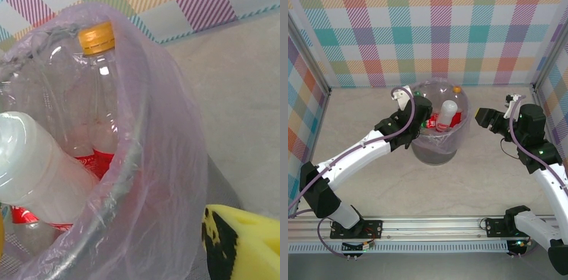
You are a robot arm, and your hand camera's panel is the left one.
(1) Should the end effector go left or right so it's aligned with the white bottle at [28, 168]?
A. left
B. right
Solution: A. left
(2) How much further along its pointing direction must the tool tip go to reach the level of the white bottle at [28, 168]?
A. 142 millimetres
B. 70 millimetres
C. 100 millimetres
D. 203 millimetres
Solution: B. 70 millimetres
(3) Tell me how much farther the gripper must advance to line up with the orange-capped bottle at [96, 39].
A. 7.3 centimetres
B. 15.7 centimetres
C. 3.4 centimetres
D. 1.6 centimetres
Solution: B. 15.7 centimetres
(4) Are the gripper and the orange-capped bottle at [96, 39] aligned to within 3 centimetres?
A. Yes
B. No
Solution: A. Yes
